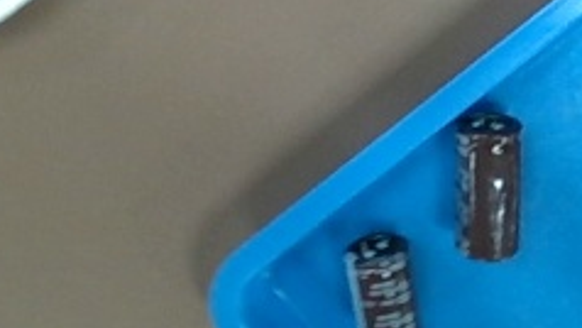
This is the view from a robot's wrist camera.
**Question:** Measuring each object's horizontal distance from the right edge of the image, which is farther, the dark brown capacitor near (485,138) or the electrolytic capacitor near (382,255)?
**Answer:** the electrolytic capacitor

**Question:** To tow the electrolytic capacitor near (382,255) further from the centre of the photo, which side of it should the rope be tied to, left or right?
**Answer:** right

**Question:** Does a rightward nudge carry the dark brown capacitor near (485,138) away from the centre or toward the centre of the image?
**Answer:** away from the centre

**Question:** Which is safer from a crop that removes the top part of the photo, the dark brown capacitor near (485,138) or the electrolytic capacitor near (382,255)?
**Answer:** the electrolytic capacitor

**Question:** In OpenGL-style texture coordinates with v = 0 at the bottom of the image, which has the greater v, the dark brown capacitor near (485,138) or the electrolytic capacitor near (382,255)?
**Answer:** the dark brown capacitor

